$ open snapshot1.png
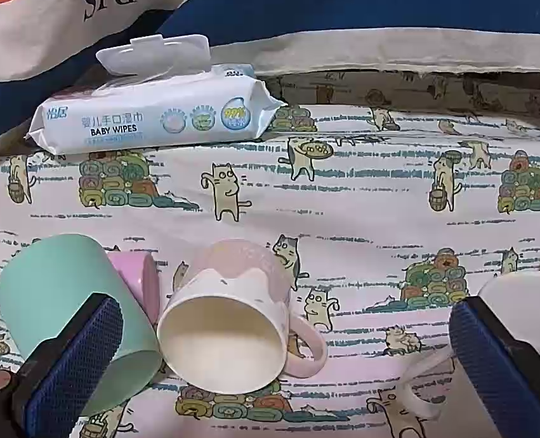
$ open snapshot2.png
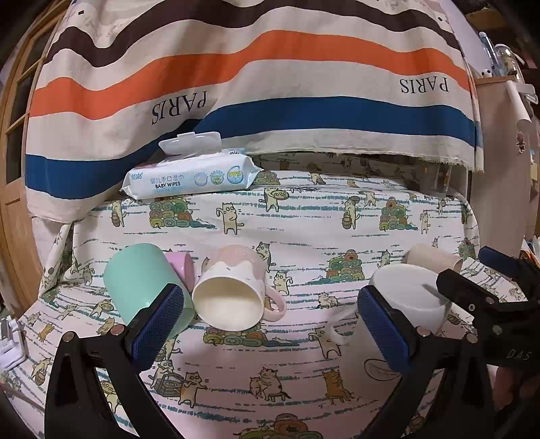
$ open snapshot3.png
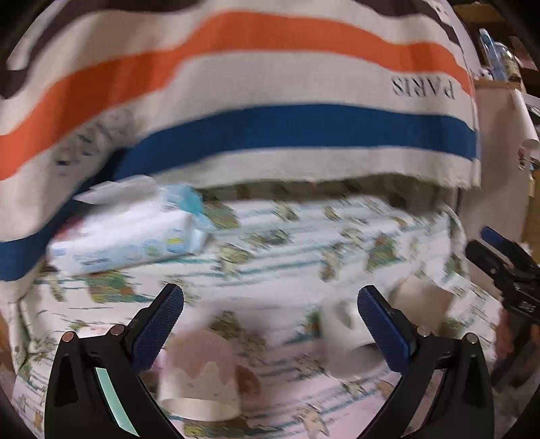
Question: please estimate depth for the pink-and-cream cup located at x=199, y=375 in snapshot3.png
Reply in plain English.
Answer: Depth: 14.6 centimeters.

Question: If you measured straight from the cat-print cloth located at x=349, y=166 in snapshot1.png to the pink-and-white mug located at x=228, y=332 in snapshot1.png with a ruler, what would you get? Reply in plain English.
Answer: Around 17.2 centimeters, point to point.

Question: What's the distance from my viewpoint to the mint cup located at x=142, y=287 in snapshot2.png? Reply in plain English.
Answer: Close to 17.7 centimeters.

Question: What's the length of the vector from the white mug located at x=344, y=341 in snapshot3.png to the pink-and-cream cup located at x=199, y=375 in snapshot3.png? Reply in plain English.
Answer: It's about 16.0 centimeters.

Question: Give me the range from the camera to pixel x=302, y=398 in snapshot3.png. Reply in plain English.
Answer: 18.4 centimeters.

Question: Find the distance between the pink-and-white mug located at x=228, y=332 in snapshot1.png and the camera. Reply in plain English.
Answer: Approximately 25.9 centimeters.

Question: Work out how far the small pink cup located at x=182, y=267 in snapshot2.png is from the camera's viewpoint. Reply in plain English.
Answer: About 27.7 centimeters from the camera.

